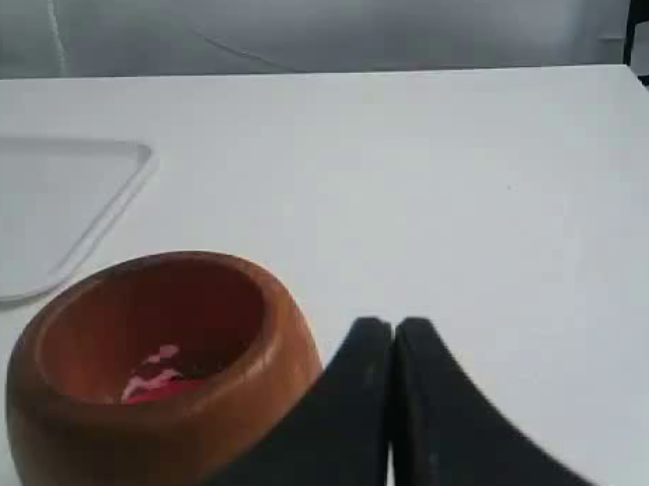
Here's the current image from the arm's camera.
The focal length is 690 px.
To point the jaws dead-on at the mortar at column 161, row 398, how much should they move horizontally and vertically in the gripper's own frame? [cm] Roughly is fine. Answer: left by 7, down by 6
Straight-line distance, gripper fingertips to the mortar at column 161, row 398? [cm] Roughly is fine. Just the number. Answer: 12
